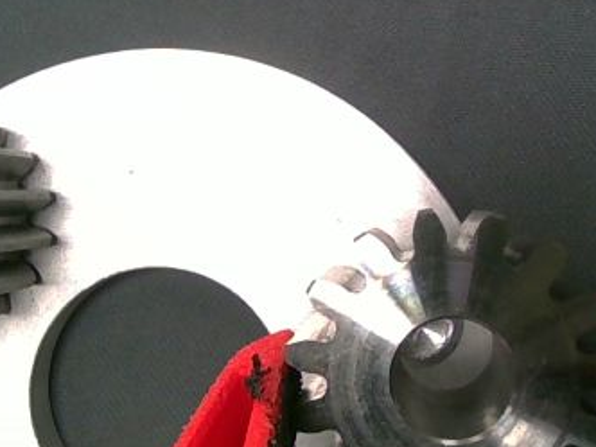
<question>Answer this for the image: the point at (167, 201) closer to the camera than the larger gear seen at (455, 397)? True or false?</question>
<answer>false</answer>
